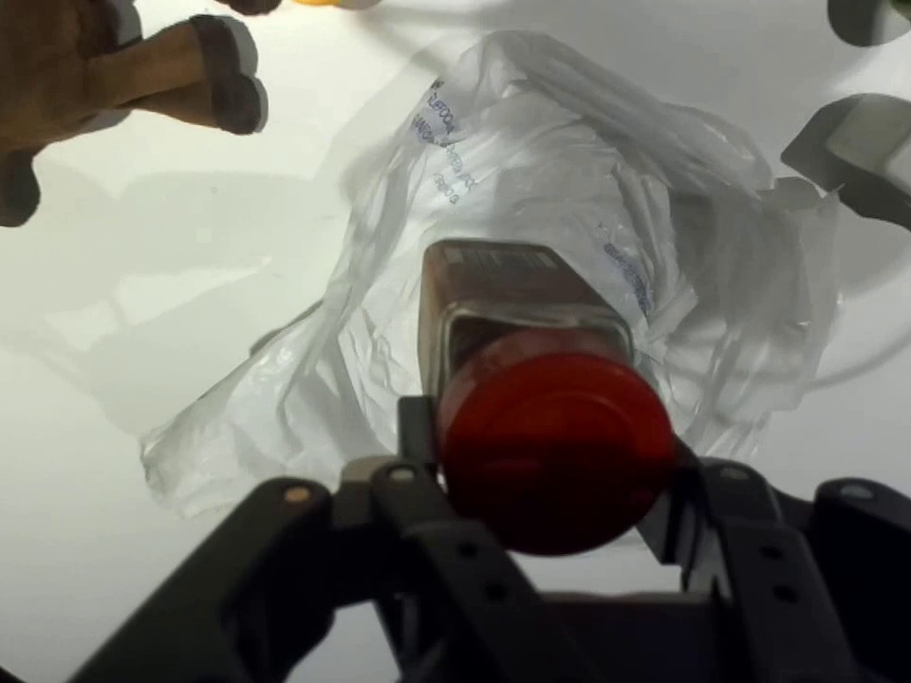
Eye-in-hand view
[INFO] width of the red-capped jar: 3.7 centimeters
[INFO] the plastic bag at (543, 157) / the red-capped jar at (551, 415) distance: 28.4 centimeters
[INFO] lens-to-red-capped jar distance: 12.7 centimeters
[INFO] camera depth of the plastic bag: 38.1 centimeters
